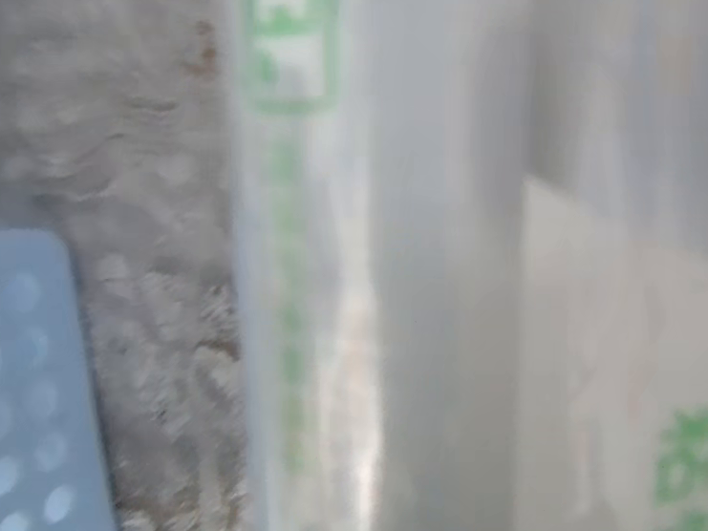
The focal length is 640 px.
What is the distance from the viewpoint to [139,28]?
21.2 centimetres

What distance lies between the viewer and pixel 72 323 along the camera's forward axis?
0.23 m

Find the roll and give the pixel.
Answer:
[513, 324]

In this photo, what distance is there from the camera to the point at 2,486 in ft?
0.66

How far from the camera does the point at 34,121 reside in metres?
0.23

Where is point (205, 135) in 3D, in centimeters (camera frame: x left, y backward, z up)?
(4.1, -20.8, 3.6)

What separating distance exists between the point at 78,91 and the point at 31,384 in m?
0.08

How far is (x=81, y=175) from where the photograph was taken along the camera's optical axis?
22.4 cm

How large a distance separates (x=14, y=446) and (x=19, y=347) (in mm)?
26

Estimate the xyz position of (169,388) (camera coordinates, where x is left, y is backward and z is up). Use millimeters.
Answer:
(55, -222, -37)

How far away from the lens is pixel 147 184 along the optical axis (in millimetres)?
216

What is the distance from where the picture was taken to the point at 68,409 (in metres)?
0.22

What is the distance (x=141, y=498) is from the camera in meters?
0.23
